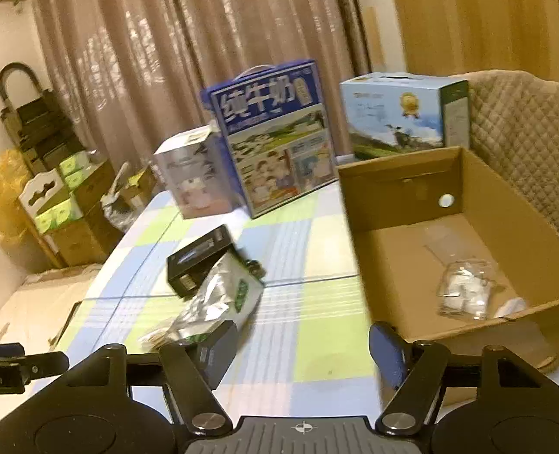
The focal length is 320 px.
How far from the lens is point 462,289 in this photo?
1.143 ft

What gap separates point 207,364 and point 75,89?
2.231m

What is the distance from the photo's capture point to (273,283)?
50.1cm

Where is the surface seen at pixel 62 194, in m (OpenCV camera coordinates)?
(-1.119, -0.186, 1.395)

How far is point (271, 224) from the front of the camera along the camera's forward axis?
0.643 meters

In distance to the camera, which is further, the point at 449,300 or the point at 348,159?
the point at 348,159

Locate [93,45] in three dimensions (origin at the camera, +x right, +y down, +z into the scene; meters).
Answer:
(-1.102, -1.078, 1.455)

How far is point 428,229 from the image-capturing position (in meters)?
0.464

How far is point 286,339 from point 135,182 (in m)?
1.109

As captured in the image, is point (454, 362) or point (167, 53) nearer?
point (454, 362)

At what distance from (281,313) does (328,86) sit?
52.72 inches

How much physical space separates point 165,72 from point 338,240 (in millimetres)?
1522

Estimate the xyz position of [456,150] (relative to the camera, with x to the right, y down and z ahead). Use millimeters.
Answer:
(272, -124, 445)

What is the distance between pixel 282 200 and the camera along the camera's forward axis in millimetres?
687

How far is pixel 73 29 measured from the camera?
4.566 ft

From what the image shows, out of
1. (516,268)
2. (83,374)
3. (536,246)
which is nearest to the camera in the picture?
(83,374)

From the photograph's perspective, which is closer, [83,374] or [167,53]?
[83,374]

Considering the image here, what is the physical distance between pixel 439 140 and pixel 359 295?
1.137 ft

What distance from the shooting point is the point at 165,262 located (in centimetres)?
63.4

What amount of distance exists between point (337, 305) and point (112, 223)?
119.7 cm

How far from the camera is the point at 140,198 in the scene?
1.282 m

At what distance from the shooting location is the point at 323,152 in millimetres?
682

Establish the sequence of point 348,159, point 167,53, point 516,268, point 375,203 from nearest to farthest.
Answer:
1. point 516,268
2. point 375,203
3. point 348,159
4. point 167,53
